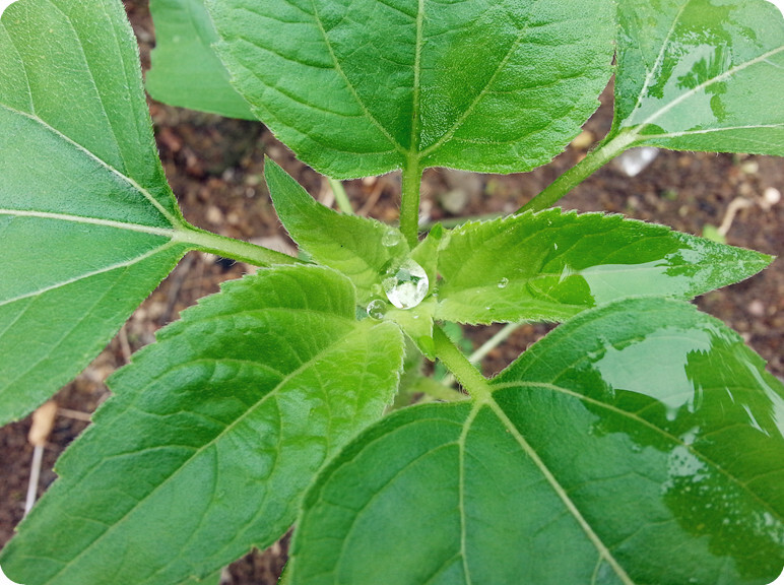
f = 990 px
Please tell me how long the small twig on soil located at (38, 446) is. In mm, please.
around 28 millimeters
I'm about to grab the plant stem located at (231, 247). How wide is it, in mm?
around 3 millimeters
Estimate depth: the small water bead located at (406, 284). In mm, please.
around 156 millimeters
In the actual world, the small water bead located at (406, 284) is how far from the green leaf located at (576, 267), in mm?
around 27 millimeters
